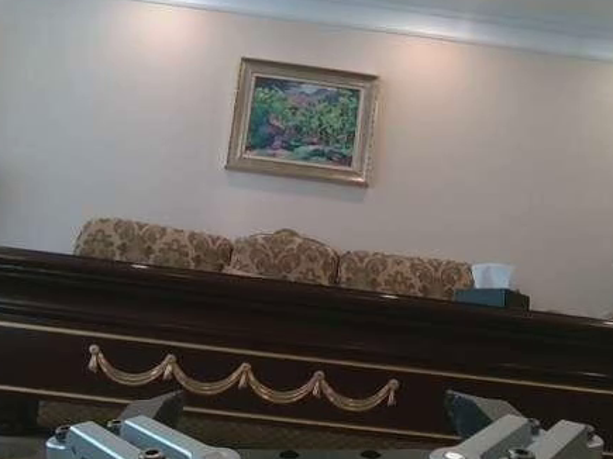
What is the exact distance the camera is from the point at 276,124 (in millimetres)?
3151

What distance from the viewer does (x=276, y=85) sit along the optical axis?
319.7 centimetres

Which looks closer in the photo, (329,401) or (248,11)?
(329,401)

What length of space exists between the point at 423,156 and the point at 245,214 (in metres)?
1.051

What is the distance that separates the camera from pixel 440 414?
800 mm

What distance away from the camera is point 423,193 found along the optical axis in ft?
10.264

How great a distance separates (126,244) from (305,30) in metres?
1.635

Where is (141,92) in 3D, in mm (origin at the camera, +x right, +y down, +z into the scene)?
(-929, -770, 3146)

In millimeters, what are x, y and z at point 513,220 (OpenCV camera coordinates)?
(1154, -47, 3128)

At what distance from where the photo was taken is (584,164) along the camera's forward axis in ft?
10.612

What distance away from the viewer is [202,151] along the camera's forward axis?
3094 mm

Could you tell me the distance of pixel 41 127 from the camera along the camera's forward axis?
305.8 centimetres

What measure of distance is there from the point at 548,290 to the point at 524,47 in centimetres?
144.9

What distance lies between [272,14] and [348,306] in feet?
9.412

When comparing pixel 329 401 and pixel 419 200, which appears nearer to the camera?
pixel 329 401

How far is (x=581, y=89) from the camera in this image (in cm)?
334.1

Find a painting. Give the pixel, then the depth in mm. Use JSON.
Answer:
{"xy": [303, 121], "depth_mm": 3163}
